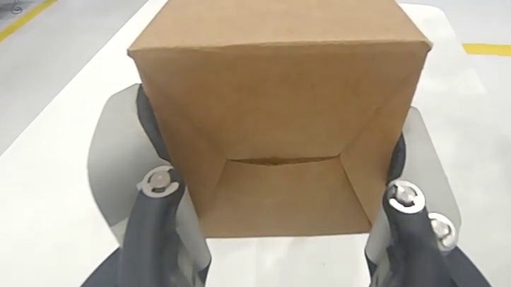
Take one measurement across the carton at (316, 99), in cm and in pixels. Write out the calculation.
Actual size ≈ 7.6 cm
Endpoints: (151, 105), (412, 97)
Size in pixels = √((412 - 151)² + (105 - 97)²) = 261 px
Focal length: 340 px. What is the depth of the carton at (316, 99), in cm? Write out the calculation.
Distance from the camera = focal length · actual size / size in pixels = 340 · 7.6 / 261 = 9.9 cm
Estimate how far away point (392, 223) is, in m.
0.084
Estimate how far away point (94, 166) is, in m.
0.092
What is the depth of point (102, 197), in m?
0.090
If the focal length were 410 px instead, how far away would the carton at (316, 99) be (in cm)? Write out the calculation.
Distance from the camera = focal length · actual size / size in pixels = 410 · 7.6 / 261 = 11.9 cm
